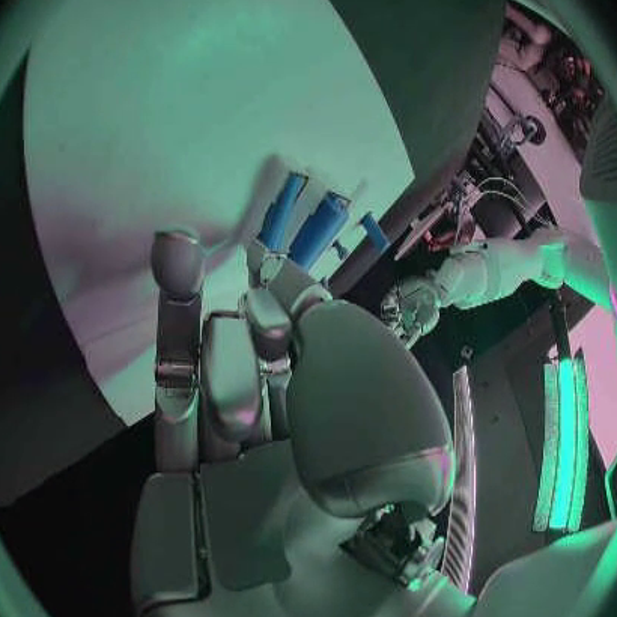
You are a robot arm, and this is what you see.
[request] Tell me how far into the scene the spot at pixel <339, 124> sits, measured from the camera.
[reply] 114 millimetres.
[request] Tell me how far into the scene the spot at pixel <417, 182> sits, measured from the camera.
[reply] 329 millimetres.
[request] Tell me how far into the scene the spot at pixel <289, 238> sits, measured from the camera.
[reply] 156 millimetres.
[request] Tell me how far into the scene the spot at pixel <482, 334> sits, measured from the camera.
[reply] 2148 millimetres.
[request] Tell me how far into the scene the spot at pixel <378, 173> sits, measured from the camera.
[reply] 201 millimetres.
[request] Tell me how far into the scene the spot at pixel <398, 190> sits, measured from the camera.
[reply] 285 millimetres.
